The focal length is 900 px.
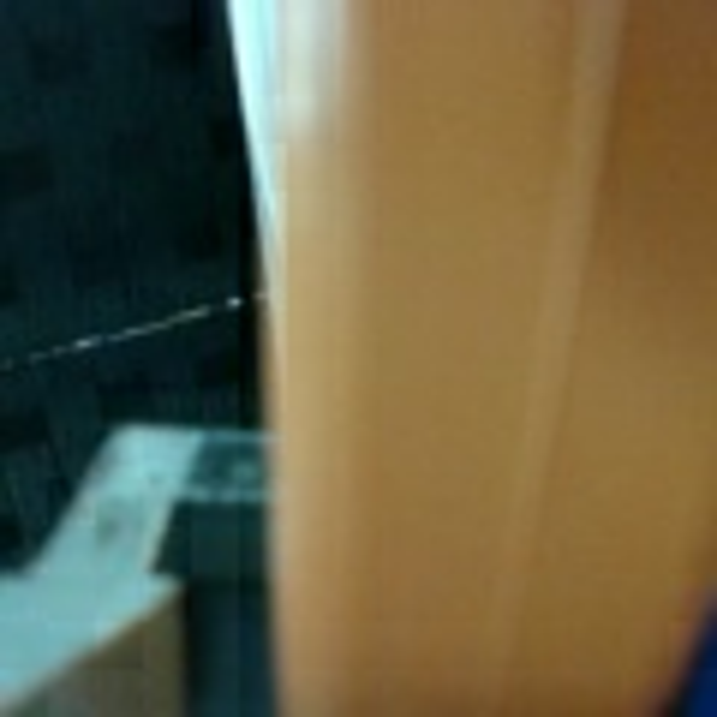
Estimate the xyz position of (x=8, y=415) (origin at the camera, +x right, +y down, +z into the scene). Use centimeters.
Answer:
(-26.6, 2.0, 64.3)

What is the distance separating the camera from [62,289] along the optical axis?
63.0 centimetres

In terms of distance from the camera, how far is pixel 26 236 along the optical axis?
0.605 m

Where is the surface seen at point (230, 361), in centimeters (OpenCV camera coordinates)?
(-12.4, -2.0, 71.1)

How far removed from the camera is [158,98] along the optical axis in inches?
23.83

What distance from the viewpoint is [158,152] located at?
61.9 cm

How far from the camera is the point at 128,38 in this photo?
0.584 metres

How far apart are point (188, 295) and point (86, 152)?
12.2 cm

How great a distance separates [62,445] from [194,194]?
20.8 centimetres

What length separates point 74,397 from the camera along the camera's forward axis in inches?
26.10

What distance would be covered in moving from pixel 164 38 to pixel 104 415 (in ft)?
0.884

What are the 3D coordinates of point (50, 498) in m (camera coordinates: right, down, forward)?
(-0.251, 0.084, 0.679)

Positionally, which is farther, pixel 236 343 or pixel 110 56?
pixel 236 343

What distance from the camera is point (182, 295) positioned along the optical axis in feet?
2.195

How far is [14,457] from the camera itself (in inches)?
25.73

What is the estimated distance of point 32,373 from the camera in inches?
25.27

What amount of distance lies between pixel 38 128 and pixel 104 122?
40 mm

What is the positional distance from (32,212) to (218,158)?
5.04 inches

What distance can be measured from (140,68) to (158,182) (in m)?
0.073
